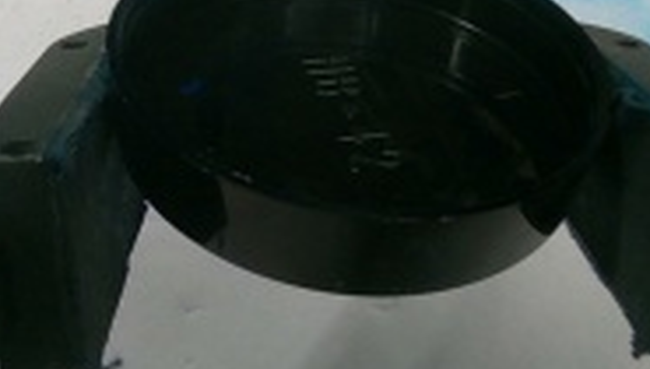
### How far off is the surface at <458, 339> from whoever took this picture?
Estimated at 14.0 centimeters.

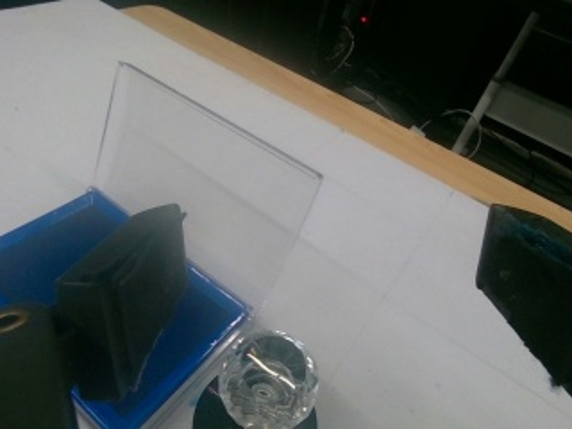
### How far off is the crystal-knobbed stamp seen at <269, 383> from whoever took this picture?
Estimated at 12.8 centimeters.

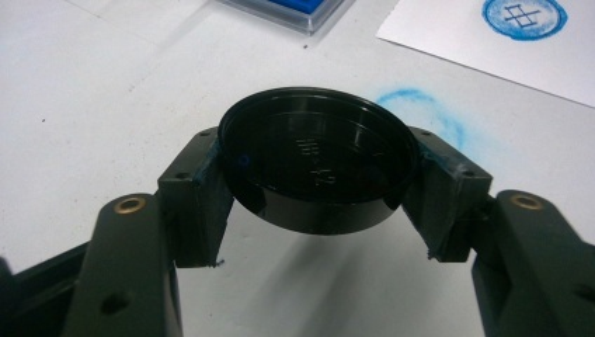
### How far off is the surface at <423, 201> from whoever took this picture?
Estimated at 7.7 centimeters.

